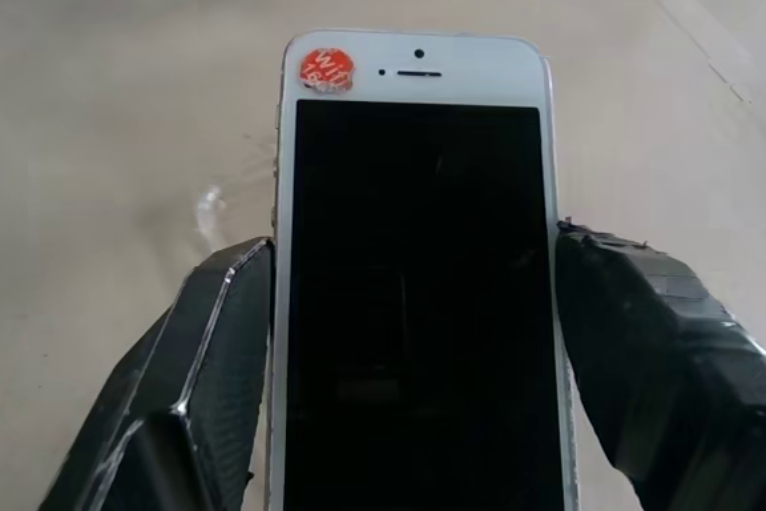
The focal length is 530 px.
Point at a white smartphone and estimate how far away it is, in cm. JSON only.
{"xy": [440, 390], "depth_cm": 9.5}
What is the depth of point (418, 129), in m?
0.11
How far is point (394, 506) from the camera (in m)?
0.09
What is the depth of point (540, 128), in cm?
10.9
